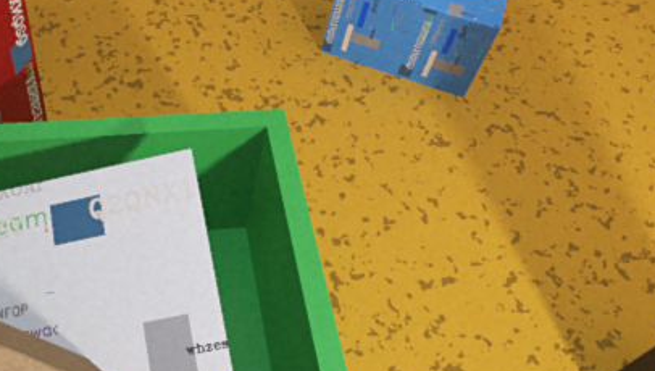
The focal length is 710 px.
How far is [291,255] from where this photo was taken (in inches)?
15.12

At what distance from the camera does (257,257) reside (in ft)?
1.572

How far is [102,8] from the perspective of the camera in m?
0.616

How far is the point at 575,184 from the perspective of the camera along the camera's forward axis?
603 mm

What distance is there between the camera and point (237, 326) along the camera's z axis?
47.1cm

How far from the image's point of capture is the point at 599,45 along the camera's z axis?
2.314ft

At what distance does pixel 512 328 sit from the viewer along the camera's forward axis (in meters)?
0.518

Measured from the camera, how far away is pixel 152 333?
0.348 metres
